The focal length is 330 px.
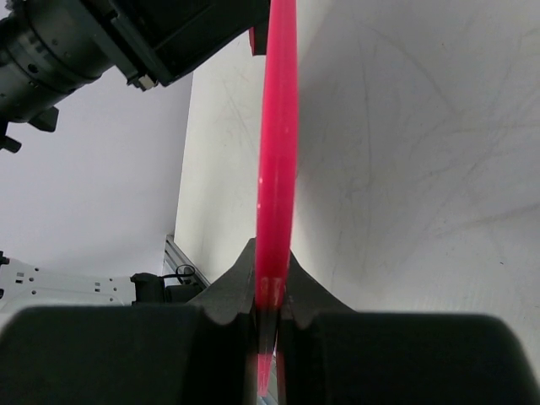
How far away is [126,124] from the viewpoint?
2.605 ft

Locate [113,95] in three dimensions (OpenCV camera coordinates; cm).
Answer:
(-37.0, -26.1, 76.8)

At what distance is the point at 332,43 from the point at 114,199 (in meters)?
0.664

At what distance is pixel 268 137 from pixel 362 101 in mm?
286

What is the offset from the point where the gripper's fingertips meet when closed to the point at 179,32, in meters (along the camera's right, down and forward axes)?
(-0.056, -0.127, 0.056)

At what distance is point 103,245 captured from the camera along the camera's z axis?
0.829 m

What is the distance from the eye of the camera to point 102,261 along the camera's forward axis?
837 mm

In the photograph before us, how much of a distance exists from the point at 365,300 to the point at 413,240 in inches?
2.98

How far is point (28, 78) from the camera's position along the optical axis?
218 millimetres

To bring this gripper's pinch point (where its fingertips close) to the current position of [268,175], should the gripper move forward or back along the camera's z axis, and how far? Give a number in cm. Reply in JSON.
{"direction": "back", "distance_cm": 8.9}

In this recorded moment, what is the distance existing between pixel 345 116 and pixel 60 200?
27.93 inches

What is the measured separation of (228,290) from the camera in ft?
0.283

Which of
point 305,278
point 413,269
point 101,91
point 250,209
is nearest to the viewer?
point 305,278

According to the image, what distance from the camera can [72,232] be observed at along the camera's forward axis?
786 mm

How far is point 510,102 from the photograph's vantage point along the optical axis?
0.210m

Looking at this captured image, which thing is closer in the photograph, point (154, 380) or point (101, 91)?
point (154, 380)

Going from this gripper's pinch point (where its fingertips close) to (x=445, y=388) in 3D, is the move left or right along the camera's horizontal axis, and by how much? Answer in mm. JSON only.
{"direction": "right", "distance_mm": 17}

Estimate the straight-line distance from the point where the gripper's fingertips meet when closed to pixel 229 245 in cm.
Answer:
42.4

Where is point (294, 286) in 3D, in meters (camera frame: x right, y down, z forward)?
(0.006, 0.022, 0.089)

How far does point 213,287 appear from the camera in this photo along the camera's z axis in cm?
8.9

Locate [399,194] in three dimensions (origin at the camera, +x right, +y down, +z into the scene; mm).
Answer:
(109, -11, 277)

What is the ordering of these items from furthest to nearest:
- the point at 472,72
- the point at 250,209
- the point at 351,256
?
the point at 250,209, the point at 351,256, the point at 472,72

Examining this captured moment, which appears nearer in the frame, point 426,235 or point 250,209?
point 426,235

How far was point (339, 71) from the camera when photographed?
350 mm

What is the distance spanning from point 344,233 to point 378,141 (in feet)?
0.311

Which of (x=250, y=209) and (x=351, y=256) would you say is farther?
(x=250, y=209)

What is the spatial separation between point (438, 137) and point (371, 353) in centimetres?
25.9
